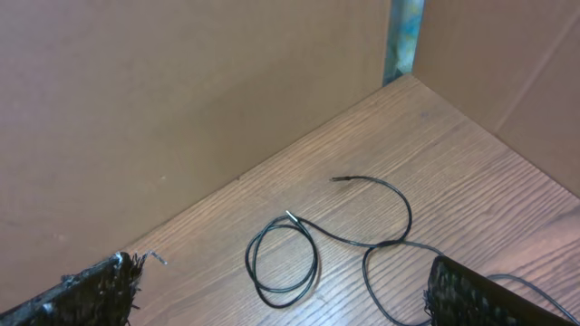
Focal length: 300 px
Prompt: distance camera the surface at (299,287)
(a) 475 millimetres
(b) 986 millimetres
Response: (a) 475 millimetres

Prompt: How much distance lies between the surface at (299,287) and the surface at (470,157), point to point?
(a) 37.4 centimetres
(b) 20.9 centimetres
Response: (a) 37.4 centimetres

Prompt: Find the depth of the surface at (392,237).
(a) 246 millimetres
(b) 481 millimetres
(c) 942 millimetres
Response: (b) 481 millimetres

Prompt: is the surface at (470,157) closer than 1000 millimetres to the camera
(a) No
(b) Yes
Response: (b) Yes

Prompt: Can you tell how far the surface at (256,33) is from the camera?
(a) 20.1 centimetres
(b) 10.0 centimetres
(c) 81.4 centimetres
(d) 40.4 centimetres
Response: (d) 40.4 centimetres

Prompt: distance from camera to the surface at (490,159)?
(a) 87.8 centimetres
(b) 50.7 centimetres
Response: (b) 50.7 centimetres

